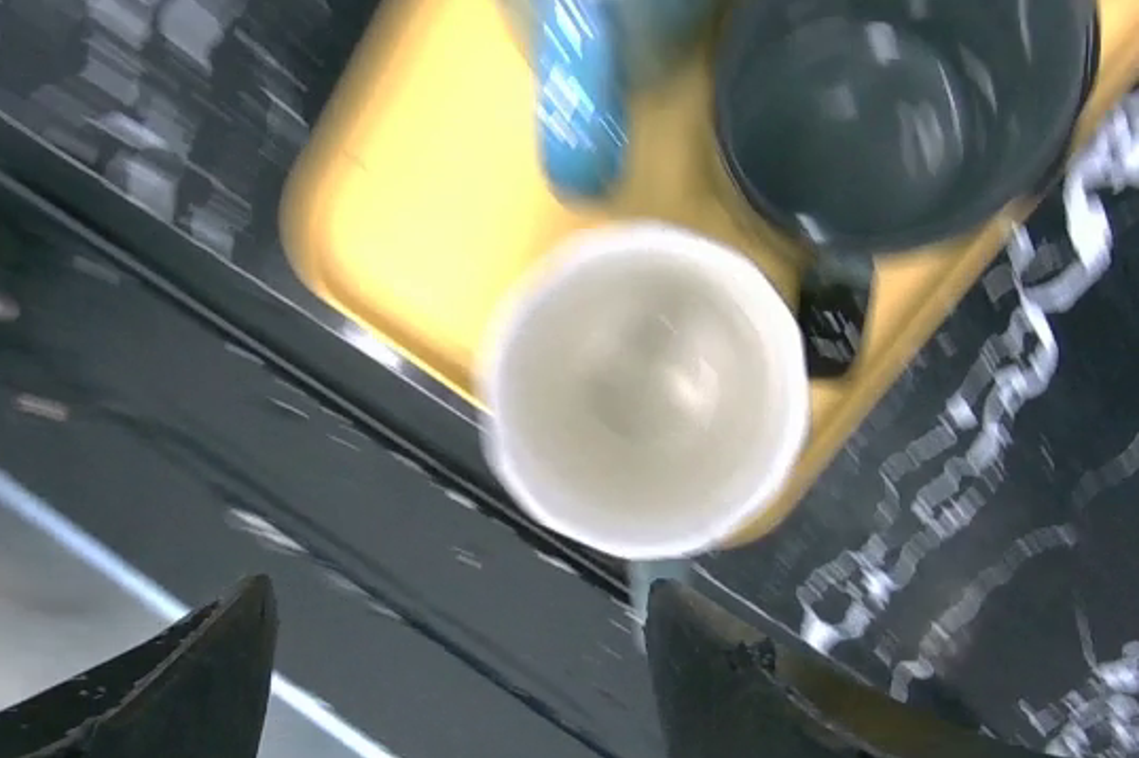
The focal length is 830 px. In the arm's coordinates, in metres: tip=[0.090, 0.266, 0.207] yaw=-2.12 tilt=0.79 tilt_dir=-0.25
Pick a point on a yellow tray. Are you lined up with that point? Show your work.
Yellow tray: at (422, 206)
Going straight down, the gripper lands at: (543, 531)
Offset right in the image ≈ -0.070 m
Offset up in the image ≈ 0.109 m
Image right, in the arm's axes = (cos(yaw), sin(yaw)) = (cos(-2.12), sin(-2.12)) = (-0.522, -0.853)
Image up, in the arm's axes = (-sin(yaw), cos(yaw)) = (0.853, -0.522)
Move = offset right × image right + offset up × image up = -0.070 × (-0.522, -0.853) + 0.109 × (0.853, -0.522) = (0.130, 0.003) m
Goal = tip + move = (0.090, 0.266) + (0.130, 0.003) = (0.220, 0.269) m
Distance to move = √(0.130² + 0.003²) = 0.130 m
Lined up (within 0.02 m)? 0.130 ≥ 0.02, so no
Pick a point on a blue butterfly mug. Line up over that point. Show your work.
Blue butterfly mug: at (600, 37)
Going straight down, the gripper lands at: (543, 531)
Offset right in the image ≈ 0.013 m
Offset up in the image ≈ 0.126 m
Image right, in the arm's axes = (cos(yaw), sin(yaw)) = (cos(-2.12), sin(-2.12)) = (-0.522, -0.853)
Image up, in the arm's axes = (-sin(yaw), cos(yaw)) = (0.853, -0.522)
Move = offset right × image right + offset up × image up = 0.013 × (-0.522, -0.853) + 0.126 × (0.853, -0.522) = (0.101, -0.077) m
Goal = tip + move = (0.090, 0.266) + (0.101, -0.077) = (0.191, 0.189) m
Distance to move = √(0.101² + (-0.077)²) = 0.127 m
Lined up already (within 0.02 m)? 0.127 ≥ 0.02, so no
